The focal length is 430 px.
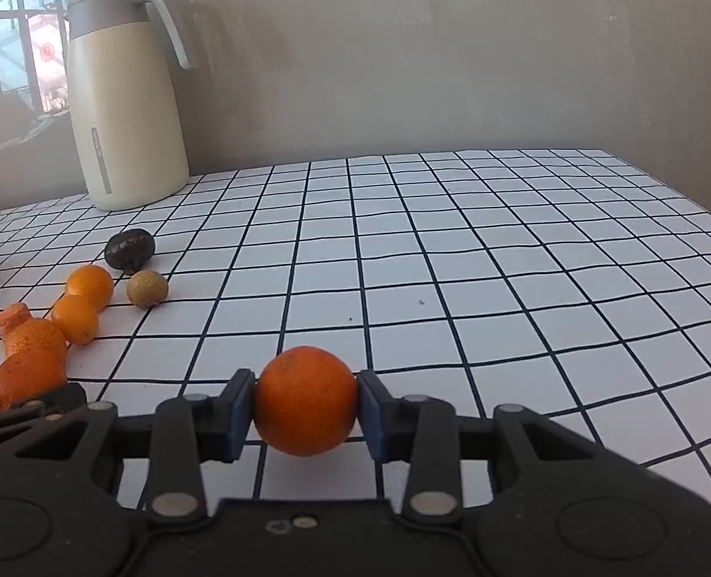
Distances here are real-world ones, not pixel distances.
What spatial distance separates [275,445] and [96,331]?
17.2 cm

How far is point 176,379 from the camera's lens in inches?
8.15

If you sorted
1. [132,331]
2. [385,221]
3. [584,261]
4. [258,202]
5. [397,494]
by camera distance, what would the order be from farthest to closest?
1. [258,202]
2. [385,221]
3. [584,261]
4. [132,331]
5. [397,494]

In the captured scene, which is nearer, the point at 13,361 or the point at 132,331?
the point at 13,361

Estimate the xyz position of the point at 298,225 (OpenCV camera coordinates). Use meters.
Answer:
(-0.047, -0.053, 0.364)

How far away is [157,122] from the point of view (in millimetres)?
423

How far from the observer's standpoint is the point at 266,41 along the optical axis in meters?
0.480

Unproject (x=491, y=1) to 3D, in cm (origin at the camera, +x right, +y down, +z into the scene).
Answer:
(18.7, -36.5, 45.9)

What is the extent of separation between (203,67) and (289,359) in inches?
19.88

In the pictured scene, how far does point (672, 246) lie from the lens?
11.29 inches

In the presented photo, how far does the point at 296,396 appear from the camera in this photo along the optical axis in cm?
11.8

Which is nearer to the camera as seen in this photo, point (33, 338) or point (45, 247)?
point (33, 338)

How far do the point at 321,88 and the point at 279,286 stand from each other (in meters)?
0.344

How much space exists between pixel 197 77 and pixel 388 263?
39.4cm

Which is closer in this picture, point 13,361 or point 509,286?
point 13,361

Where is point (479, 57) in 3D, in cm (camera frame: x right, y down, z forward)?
(16.8, -29.5, 49.8)

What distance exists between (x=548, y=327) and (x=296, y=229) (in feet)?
0.709

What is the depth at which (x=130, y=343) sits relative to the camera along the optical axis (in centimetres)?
23.5

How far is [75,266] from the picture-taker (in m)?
0.331

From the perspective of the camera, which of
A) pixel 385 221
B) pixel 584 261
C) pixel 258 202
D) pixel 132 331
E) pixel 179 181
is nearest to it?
pixel 132 331

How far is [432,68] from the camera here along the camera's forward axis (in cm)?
50.5

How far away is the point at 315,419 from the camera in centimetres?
11.8

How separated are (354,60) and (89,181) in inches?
13.97
